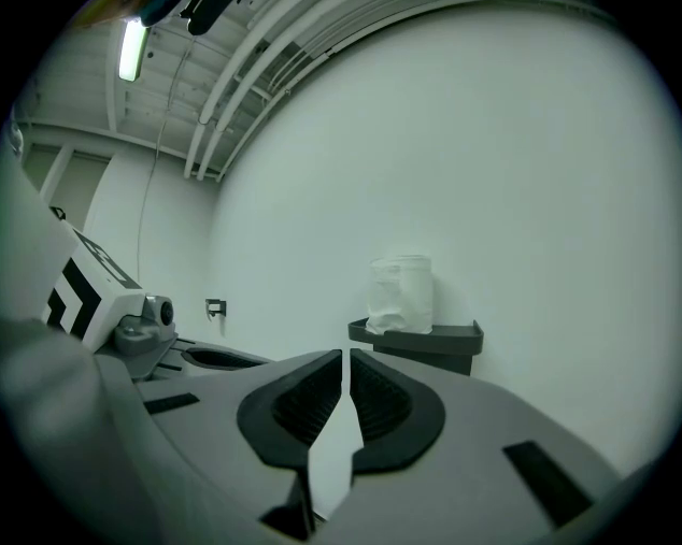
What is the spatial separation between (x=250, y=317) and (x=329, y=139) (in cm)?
74.5

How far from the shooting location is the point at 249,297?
2.133 ft

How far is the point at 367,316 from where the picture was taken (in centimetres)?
30.5

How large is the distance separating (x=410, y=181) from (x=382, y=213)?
8.5 centimetres

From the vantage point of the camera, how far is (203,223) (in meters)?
1.673

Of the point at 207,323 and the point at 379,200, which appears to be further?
the point at 207,323

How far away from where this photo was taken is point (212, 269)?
124.6 centimetres

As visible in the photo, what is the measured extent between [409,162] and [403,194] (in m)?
0.075

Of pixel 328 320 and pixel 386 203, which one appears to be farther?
pixel 328 320

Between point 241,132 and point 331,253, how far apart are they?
212.3cm

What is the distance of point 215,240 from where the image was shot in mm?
1310

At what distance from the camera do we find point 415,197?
0.269m

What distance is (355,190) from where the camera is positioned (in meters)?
0.357

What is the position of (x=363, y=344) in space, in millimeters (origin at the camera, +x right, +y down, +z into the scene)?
(43, 141, 300)

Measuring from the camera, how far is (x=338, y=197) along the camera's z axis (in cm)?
38.7

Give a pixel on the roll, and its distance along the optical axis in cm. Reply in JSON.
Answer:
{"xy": [403, 293], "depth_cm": 16.8}

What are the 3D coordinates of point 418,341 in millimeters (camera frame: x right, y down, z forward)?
(85, 76, 161)

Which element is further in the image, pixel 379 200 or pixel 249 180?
pixel 249 180
